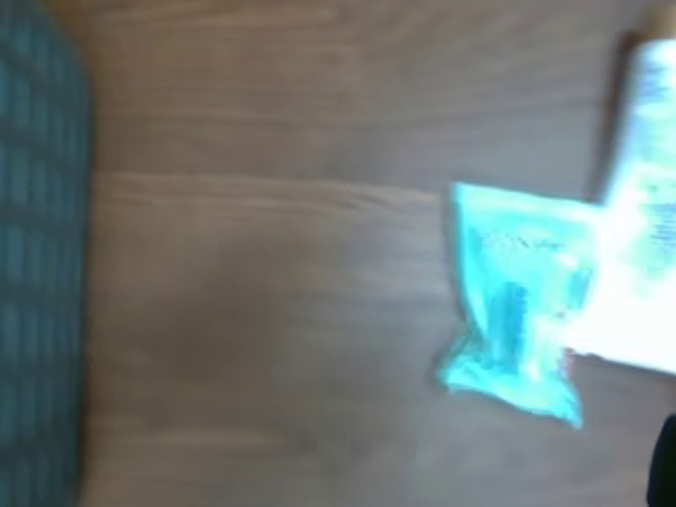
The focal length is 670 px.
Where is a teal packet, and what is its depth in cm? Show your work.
Location: (524, 233)
Endpoints: (509, 401), (527, 193)
Span in pixels = sqrt((527 - 509)^2 + (401 - 193)^2) = 209 px
Actual span: about 12.6 cm
Depth = focal length * actual span / span in pixels = 670 * 12.6 / 209 = 40.4 cm
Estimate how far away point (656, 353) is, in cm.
37.8
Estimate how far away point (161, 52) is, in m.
0.464
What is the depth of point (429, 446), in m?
0.411
